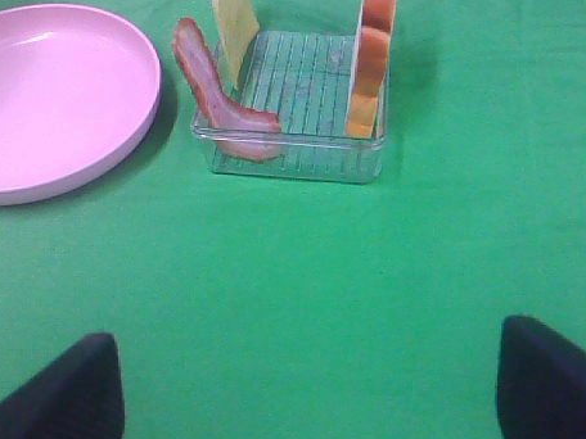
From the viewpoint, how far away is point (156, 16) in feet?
1.88

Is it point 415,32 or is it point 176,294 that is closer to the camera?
point 176,294

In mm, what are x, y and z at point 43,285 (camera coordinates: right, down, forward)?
(-156, 41, 407)

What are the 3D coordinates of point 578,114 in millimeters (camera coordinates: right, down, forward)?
(217, -80, 488)

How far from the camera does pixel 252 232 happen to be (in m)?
0.43

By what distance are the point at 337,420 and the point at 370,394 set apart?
24 mm

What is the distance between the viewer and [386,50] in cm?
41.2

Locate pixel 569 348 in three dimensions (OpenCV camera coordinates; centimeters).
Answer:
(4.4, 2.1, 10.3)

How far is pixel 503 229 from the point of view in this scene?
0.42 metres

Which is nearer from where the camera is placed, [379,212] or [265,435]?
[265,435]

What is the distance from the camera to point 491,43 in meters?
0.54

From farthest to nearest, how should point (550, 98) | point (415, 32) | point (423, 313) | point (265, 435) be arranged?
point (415, 32) > point (550, 98) > point (423, 313) > point (265, 435)

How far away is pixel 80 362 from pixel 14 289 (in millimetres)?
335

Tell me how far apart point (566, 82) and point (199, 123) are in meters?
0.29

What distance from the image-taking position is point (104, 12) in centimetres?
52.6

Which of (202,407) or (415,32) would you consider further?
(415,32)

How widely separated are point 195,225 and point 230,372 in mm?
109

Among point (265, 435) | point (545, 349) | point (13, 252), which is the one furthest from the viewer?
point (13, 252)

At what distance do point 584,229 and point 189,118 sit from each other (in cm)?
29.3

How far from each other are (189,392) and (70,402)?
0.28m

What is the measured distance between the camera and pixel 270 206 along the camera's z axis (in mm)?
442

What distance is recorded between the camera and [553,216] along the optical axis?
43.1cm

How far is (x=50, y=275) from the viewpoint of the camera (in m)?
0.41
